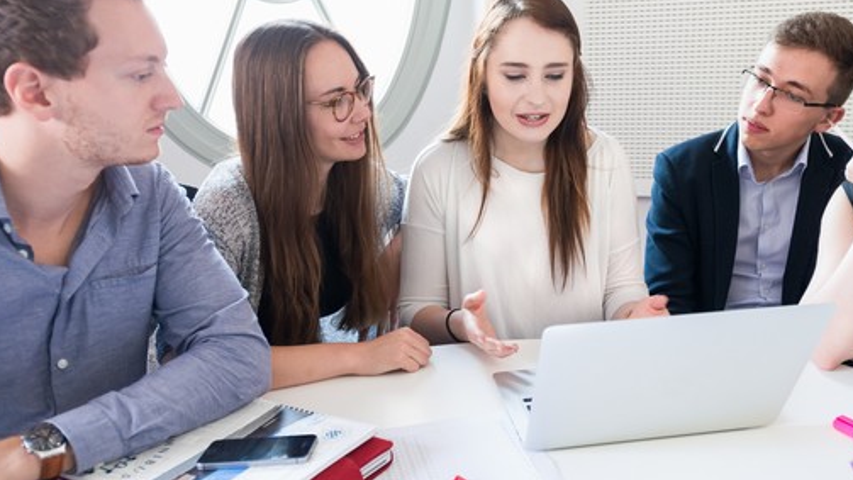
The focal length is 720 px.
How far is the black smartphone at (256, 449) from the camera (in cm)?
95.1
